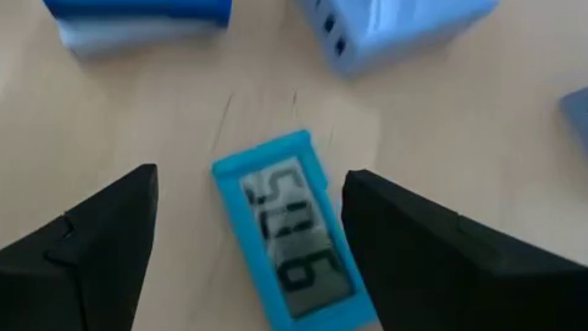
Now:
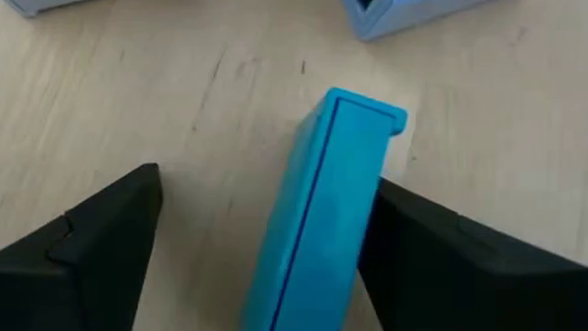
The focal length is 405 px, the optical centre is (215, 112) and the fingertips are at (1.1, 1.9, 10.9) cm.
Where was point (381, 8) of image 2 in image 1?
[350, 55]
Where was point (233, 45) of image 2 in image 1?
[242, 82]
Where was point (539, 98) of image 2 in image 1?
[465, 119]
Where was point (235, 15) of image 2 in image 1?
[243, 59]
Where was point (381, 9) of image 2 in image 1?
[351, 56]
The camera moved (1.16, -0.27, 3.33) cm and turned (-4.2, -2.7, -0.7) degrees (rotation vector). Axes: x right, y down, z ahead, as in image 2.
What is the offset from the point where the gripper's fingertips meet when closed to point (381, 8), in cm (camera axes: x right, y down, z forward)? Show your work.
Same point in image 1: (350, 55)
Lens distortion: small, but the shift is too small to rely on once the turn is undone
Depth by eye ~ 9.8 cm
Right of the camera = (x - centre x) * depth / focal length = (381 - 215) * 9.8 / 405 = 4.0 cm
Down from the camera = (y - centre y) * depth / focal length = (8 - 112) * 9.8 / 405 = -2.5 cm
From the fingertips = (right, down, depth) - fingertips = (4.0, -2.5, 9.8) - (1.1, 1.9, 10.9) = (2.9, -4.4, -1.1) cm
Is that point where the fingertips would close? no
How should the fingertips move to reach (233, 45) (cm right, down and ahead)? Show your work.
Same point in image 1: (242, 82)
Lens distortion: small
With the camera's turn undone = (242, 82) rotated by (4.2, 2.7, 0.7) degrees = (262, 52)
Parallax in x = 262 - 233 = 29 px
Pixels from centre = 262 - 215 = 47 px
Depth = (focal length * move right - pixels from centre * move ahead) / parallax = (405 * 1.16 - 47 * 3.33) / 29 = (469.8 - 156.51) / 29 = 313.29 / 29 = 10.8 cm
Right of the camera = (x - centre x) * depth / focal length = (233 - 215) * 10.8 / 405 = 0.5 cm
Down from the camera = (y - centre y) * depth / focal length = (45 - 112) * 10.8 / 405 = -1.8 cm
From the fingertips = (right, down, depth) - fingertips = (0.5, -1.8, 10.8) - (1.1, 1.9, 10.9) = (-0.6, -3.7, -0.1) cm
Is that point where the fingertips would close? no
